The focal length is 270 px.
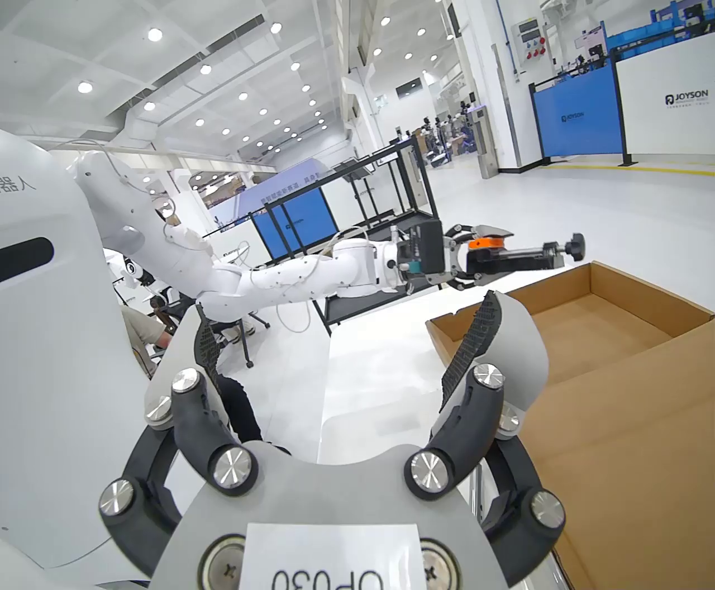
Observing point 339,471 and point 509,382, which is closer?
point 339,471

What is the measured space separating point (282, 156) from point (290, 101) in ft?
3.21

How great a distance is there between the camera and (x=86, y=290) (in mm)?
280

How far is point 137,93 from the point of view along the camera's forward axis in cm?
321.9

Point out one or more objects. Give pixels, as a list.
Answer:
- clamp [525,253]

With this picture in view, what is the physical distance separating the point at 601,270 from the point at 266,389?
1.76 meters

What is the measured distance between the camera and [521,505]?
6.0cm

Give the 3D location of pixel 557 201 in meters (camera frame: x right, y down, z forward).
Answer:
(1.969, -0.736, 2.324)

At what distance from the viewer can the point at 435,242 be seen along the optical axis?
322 millimetres

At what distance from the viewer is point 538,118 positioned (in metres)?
3.01

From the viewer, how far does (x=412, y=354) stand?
1.740 ft

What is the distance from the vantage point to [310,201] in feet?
11.98

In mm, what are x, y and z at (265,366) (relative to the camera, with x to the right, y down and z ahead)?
(-583, 623, 1967)

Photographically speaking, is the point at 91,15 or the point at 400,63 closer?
the point at 91,15

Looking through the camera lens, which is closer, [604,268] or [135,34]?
[604,268]

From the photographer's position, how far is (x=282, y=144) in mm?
4919

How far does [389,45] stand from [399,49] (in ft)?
0.65

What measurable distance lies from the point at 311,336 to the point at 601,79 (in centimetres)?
370.0
